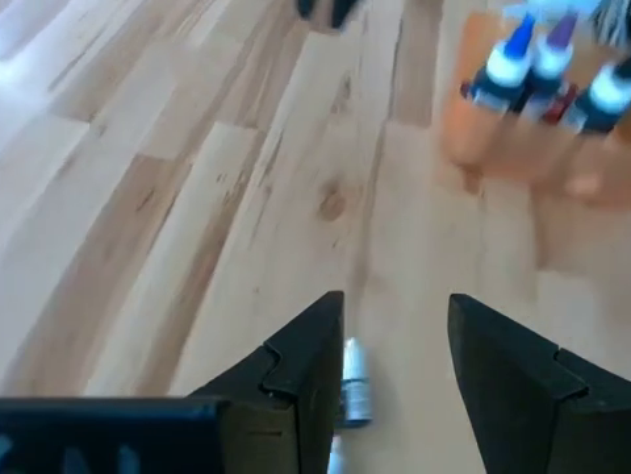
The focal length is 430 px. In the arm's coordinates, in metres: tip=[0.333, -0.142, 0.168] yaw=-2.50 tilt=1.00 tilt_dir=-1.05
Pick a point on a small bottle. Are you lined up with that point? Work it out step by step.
Small bottle: pixel (354, 398)
Going straight down, the gripper lands at: (333, 444)
Gap right in the picture ≈ 0.008 m
Gap up in the picture ≈ 0.019 m
Picture right, in the arm's axes = (cos(yaw), sin(yaw)) = (cos(-2.50), sin(-2.50)) = (-0.801, -0.598)
Picture up, in the arm's axes = (-sin(yaw), cos(yaw)) = (0.598, -0.801)
Move = gap right × picture right + gap up × picture up = 0.008 × (-0.801, -0.598) + 0.019 × (0.598, -0.801) = (0.005, -0.020) m
Goal = tip + move = (0.333, -0.142) + (0.005, -0.020) = (0.338, -0.162) m
Length of the move = √(0.005² + (-0.020)²) = 0.021 m
Lined up (within 0.02 m)? 0.021 ≥ 0.02, so no
